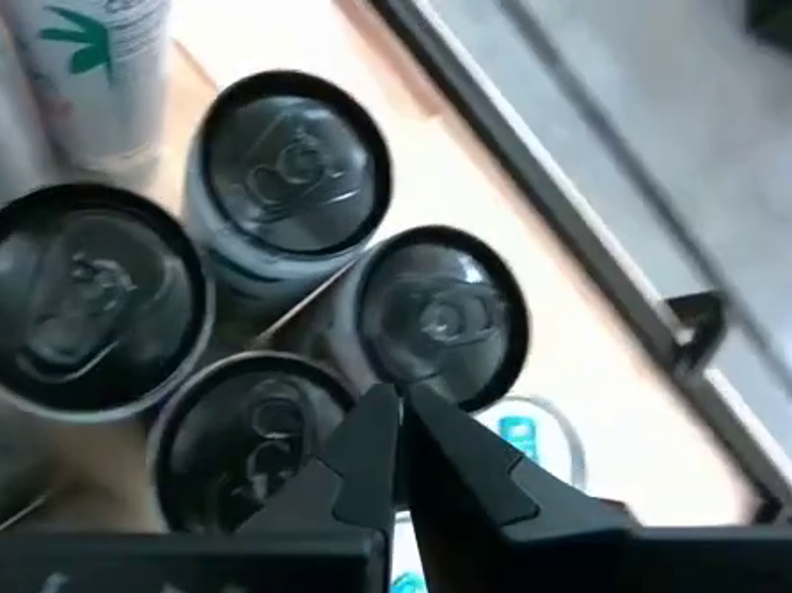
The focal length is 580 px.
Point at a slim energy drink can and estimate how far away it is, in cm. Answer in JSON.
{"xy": [84, 284], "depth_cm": 13.2}
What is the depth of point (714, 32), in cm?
189.5
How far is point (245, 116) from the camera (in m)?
0.153
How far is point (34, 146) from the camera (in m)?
0.203
